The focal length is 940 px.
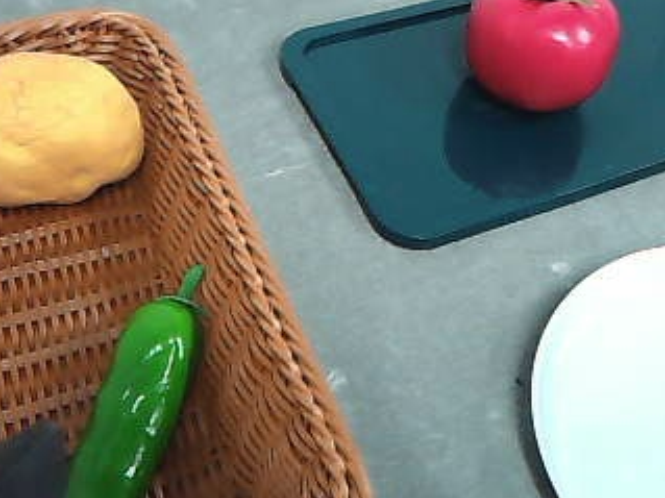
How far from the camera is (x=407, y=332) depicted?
428 mm

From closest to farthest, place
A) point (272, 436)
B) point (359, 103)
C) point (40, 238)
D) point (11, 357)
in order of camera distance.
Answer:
point (272, 436)
point (11, 357)
point (40, 238)
point (359, 103)

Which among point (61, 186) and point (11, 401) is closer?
point (11, 401)

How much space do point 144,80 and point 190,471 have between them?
0.181m

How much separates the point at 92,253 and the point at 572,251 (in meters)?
0.227

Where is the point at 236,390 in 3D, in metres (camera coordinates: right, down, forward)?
(-0.037, 0.054, 0.372)

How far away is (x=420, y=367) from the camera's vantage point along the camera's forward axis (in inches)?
16.44

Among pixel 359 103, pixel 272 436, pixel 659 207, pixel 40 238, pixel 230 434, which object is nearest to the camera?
pixel 272 436

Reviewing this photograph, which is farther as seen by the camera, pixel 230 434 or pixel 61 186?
pixel 61 186

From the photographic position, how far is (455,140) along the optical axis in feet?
1.643

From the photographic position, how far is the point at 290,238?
1.508 feet

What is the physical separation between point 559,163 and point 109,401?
0.860 feet

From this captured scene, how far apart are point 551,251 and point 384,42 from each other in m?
0.169

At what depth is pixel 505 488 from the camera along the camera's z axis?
38.4cm

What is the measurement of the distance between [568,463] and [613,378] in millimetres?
50

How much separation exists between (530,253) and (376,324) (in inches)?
3.48

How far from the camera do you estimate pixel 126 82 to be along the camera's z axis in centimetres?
45.2

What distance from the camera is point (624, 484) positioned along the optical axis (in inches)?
14.99

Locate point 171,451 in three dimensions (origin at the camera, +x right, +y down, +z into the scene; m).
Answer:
(-0.062, 0.079, 0.379)

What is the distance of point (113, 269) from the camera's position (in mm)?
430

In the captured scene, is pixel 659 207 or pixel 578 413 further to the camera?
pixel 659 207

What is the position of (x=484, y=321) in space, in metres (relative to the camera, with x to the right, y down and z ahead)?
(0.070, 0.034, 0.434)

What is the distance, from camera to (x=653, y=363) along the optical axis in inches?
16.38
